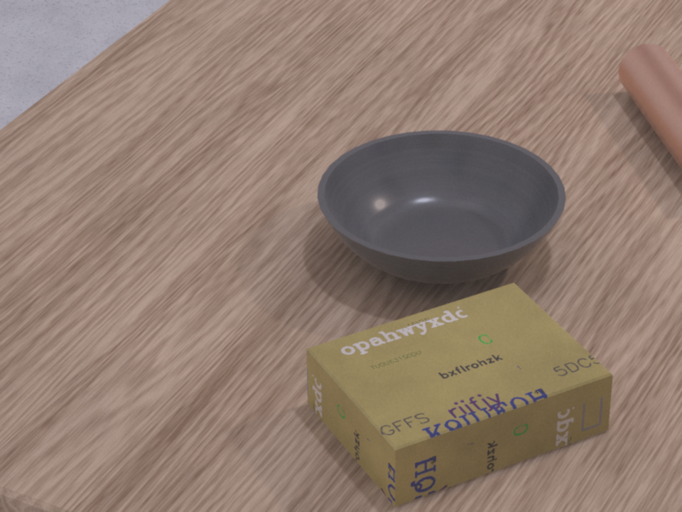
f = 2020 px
The real width of the box is roughly 0.100 metres.
Of the box and the bowl, the camera is closer to the box.
